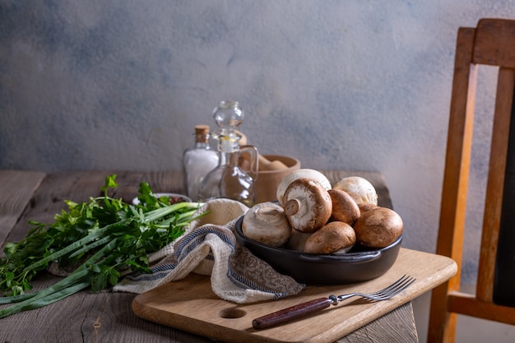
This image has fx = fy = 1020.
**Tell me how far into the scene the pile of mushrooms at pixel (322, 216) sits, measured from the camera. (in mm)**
1205 mm

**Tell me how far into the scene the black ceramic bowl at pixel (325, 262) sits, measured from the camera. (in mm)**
1192 mm

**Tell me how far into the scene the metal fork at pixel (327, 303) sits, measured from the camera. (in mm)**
1140 mm

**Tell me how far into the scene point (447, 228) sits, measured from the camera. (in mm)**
1631 mm

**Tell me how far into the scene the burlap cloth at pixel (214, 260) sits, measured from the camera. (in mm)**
1257 mm

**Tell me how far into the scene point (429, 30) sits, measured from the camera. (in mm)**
1879 mm

